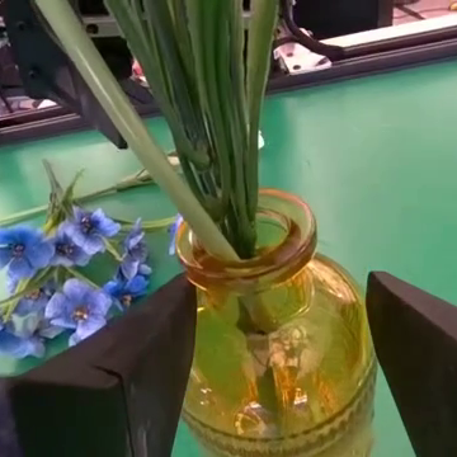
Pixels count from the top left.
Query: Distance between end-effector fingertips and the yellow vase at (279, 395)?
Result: Distance is 2.5 cm.
